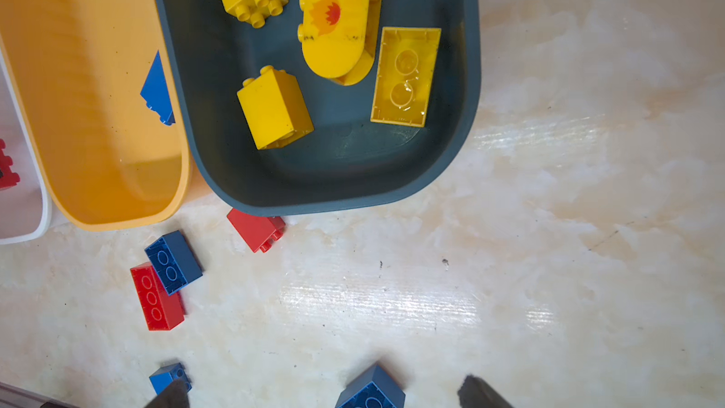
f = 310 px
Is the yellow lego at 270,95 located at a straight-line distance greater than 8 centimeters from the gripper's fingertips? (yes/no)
yes
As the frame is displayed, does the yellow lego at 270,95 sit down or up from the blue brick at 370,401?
up
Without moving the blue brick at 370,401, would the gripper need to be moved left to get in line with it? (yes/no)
no
